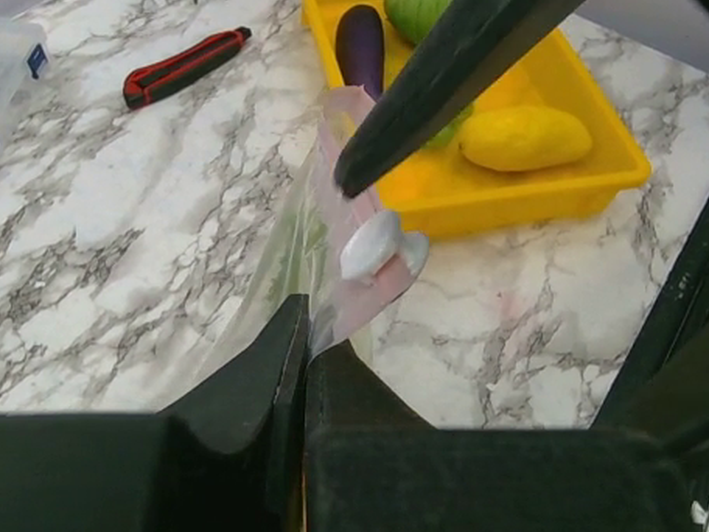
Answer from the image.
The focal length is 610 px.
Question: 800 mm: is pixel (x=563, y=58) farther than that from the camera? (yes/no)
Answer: no

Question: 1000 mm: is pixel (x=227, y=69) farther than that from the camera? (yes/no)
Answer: no

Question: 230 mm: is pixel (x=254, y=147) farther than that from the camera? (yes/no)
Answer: yes

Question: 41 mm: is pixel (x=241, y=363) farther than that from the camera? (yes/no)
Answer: yes

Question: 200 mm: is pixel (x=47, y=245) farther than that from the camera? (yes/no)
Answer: yes

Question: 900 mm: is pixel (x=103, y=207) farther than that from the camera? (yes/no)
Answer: no

